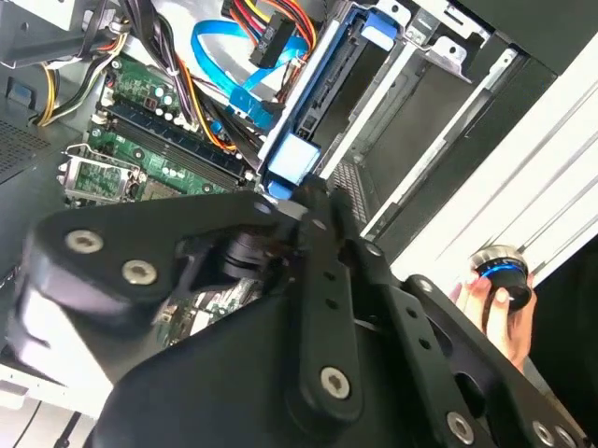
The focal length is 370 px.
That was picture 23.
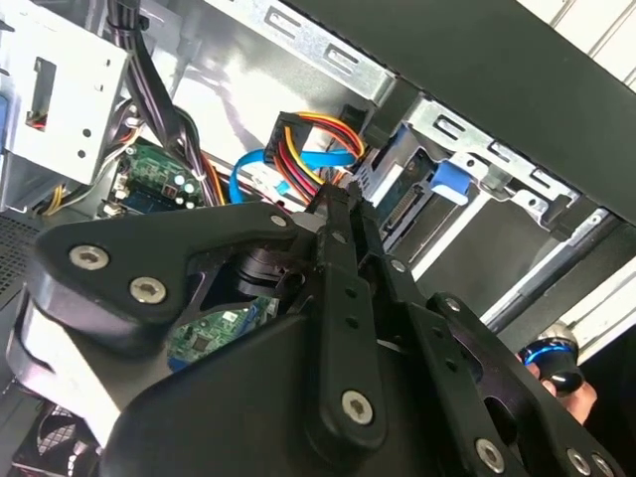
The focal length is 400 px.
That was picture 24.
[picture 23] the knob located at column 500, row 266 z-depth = 42 centimeters.
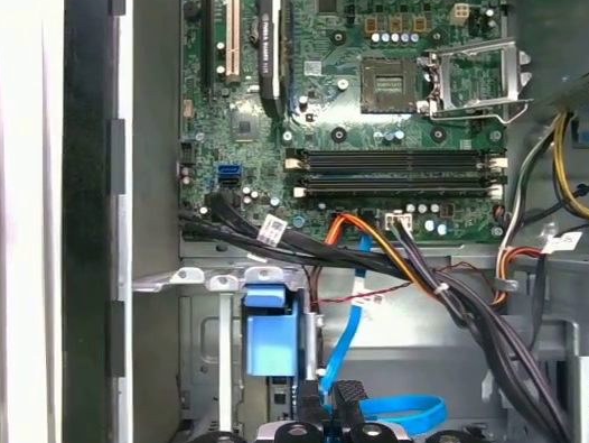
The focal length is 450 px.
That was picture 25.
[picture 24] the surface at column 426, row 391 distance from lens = 8 centimeters.
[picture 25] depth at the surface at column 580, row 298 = 24 centimeters.
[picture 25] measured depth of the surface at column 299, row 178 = 32 centimeters.
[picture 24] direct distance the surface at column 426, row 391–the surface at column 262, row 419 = 4 centimeters.
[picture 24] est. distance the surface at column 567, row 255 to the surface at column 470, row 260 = 9 centimeters.
